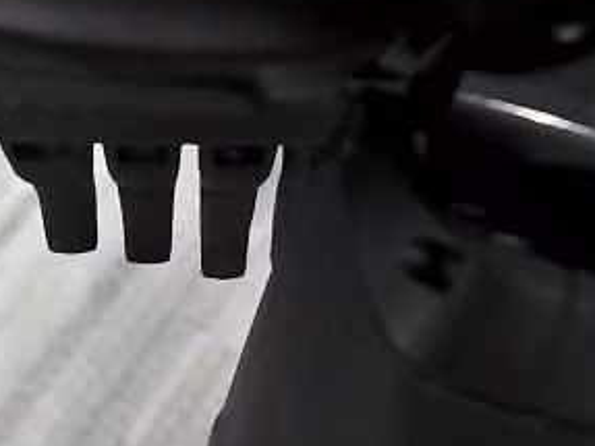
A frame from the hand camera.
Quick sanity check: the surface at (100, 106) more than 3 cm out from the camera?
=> yes
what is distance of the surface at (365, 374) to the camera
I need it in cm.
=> The depth is 6.1 cm.
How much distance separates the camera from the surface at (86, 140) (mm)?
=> Maybe 68 mm.
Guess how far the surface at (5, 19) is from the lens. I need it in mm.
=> Around 47 mm.
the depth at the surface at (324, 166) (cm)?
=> Looks like 6.5 cm.
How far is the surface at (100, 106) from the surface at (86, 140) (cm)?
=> It comes to 1.0 cm.
